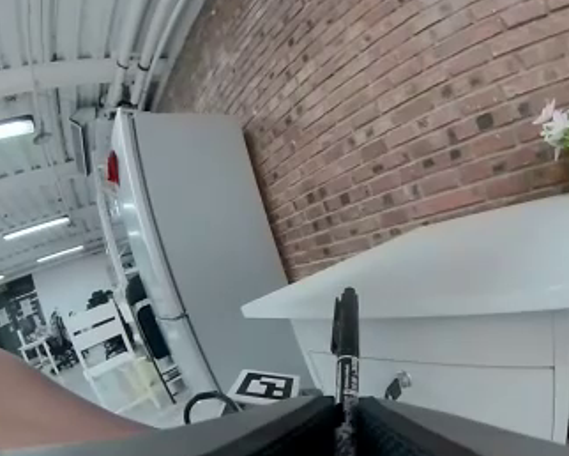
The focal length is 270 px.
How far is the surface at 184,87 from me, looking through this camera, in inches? Around 80.1 in.
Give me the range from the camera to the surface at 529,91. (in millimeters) Somewhere near 461 mm.
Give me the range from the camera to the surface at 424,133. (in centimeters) Looks like 71.1 cm.
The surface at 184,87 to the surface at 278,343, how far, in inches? Looks like 78.0 in.
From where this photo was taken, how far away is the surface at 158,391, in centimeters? Estimated at 188.0 cm.
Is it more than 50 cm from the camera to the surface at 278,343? yes
